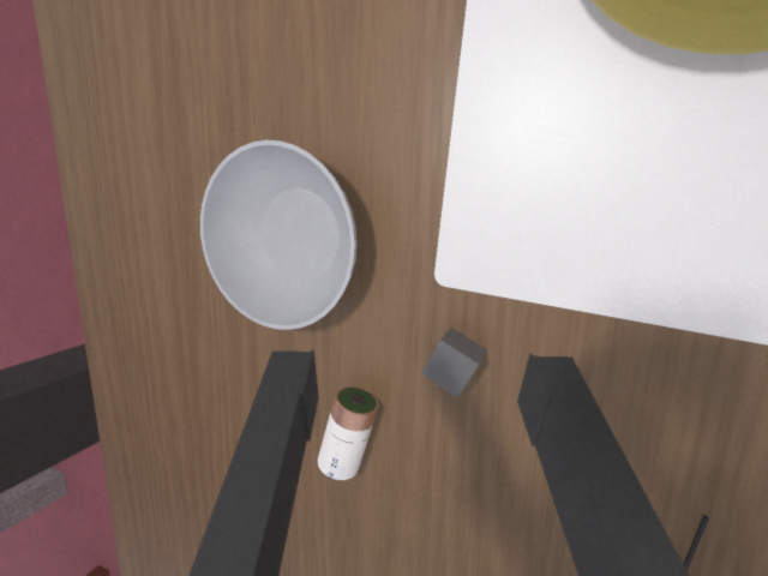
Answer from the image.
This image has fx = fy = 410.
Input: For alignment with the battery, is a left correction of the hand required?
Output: Yes.
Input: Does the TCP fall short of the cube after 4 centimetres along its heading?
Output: Yes.
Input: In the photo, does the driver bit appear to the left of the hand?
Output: No.
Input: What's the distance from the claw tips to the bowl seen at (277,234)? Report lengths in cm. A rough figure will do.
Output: Distance is 22 centimetres.
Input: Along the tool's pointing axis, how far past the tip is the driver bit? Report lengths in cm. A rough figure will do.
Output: Close to 4 centimetres.
